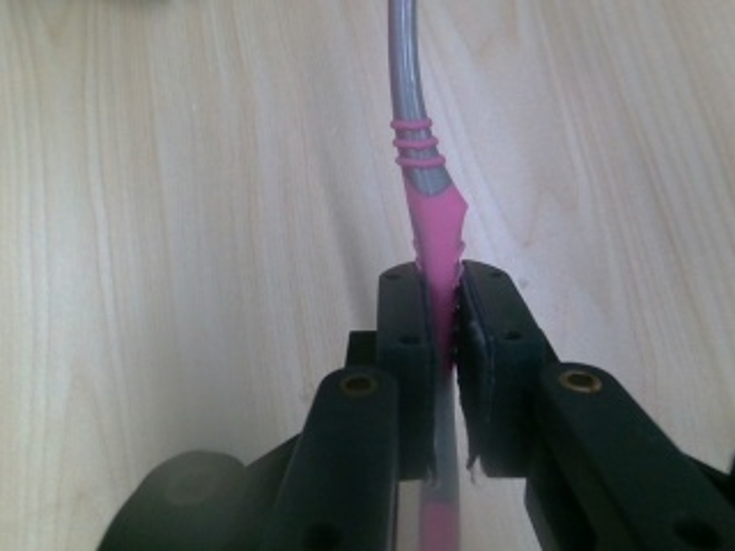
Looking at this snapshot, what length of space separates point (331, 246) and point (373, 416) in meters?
0.125

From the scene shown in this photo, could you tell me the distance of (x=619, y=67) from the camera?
0.636 feet

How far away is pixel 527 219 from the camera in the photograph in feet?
0.597

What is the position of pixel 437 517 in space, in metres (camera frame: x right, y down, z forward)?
(0.015, 0.050, 0.102)

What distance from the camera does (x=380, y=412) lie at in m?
0.066

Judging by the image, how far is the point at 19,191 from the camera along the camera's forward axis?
8.00 inches

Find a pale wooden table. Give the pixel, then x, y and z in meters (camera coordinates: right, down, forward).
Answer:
[118,207], at (-0.096, -0.026, 0.197)

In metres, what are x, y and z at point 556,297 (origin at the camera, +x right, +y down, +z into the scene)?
(0.068, 0.008, 0.175)

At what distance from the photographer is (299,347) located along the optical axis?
0.178 metres

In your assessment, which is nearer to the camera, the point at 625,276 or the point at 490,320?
the point at 490,320

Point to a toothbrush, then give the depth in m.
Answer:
(430, 212), 0.101 m

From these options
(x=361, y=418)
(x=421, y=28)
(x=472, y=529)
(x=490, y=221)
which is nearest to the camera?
(x=361, y=418)

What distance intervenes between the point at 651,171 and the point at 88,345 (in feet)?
0.714

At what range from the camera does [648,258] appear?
0.576ft

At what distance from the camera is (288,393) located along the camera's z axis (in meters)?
0.175

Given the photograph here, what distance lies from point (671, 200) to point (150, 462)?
0.686 feet

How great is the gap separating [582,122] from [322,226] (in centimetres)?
10.9

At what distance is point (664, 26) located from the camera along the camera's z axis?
0.196 meters

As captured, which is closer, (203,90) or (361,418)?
(361,418)
